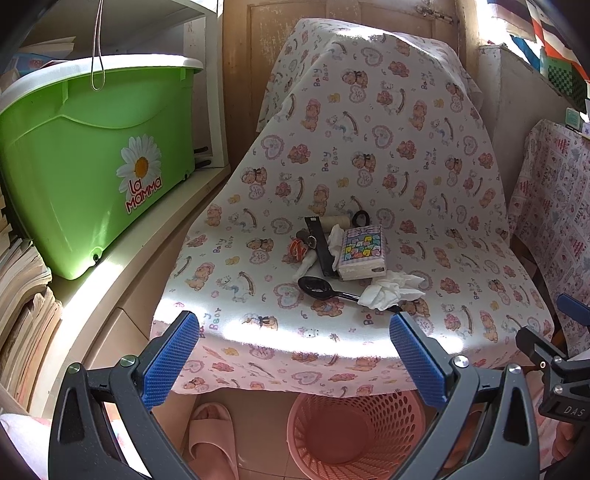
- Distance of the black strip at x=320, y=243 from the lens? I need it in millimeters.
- 287 millimeters or so.
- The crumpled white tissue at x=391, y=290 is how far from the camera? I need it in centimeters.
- 21.8 centimeters from the camera.
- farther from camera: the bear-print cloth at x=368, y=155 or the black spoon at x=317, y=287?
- The bear-print cloth is the farther one.
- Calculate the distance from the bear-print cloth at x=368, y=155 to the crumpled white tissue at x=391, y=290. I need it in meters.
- The distance is about 0.205 meters.
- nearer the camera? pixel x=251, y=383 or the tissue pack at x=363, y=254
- I'd say the tissue pack at x=363, y=254.
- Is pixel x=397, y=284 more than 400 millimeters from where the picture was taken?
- Nope
